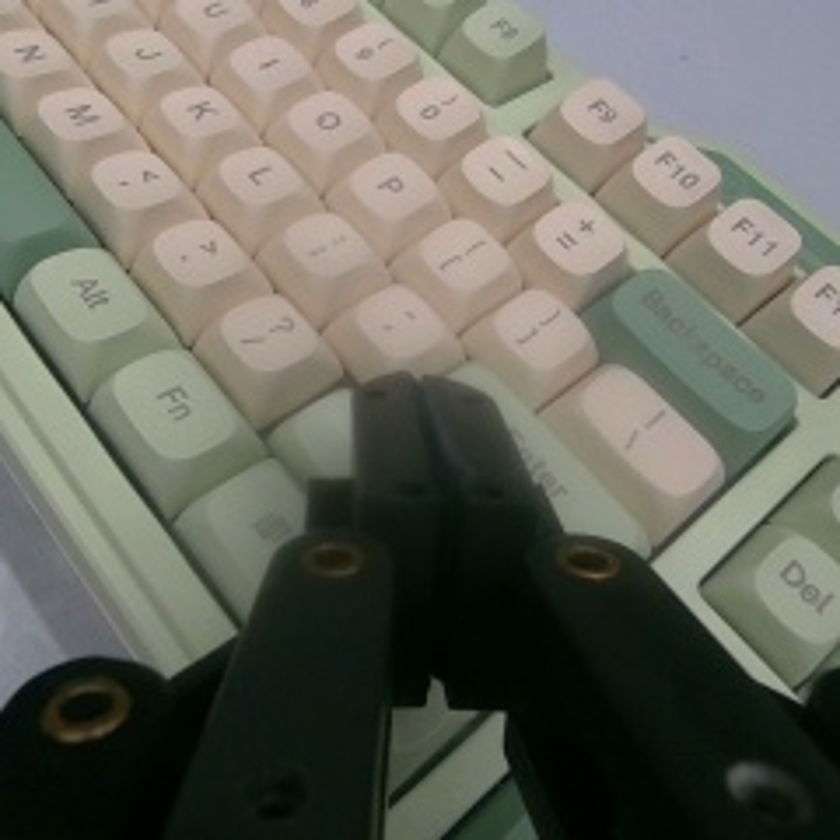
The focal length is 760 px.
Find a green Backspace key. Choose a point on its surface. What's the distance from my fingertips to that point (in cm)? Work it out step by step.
Where the fingertips would meet: at (412, 464), depth ~ 11.2 cm
Green Backspace key: at (698, 358), depth ~ 12.5 cm
Ahead = object depth - fingertip depth = 12.5 - 11.2 = 1.3 cm
Right of the fingertips ~ 4.8 cm
Down from the fingertips ~ -1.7 cm
Total distance = sqrt(ahead**2 + right**2 + down**2) = sqrt(1.3**2 + 4.8**2 + (-1.7)**2) = 5.3 cm
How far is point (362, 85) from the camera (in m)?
0.148
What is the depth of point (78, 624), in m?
0.119
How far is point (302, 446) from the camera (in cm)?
11.0
